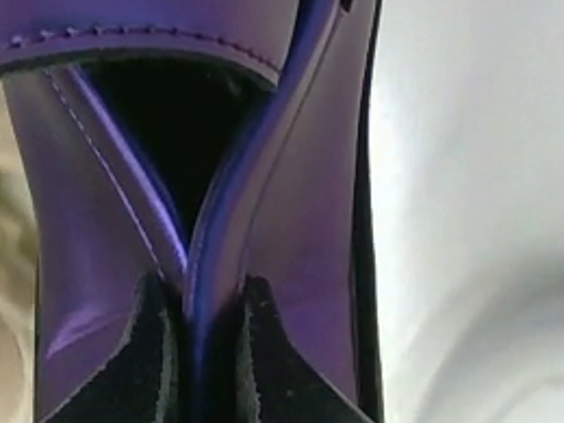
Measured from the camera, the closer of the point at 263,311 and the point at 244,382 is the point at 244,382.
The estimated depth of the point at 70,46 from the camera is 108 mm.
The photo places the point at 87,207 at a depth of 143 mm.
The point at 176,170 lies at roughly 133 mm from the camera.
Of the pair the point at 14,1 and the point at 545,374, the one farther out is the point at 545,374.
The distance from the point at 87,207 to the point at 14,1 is 43 mm.
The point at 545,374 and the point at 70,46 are 228 mm apart.
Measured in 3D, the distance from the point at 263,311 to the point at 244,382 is 28 mm.
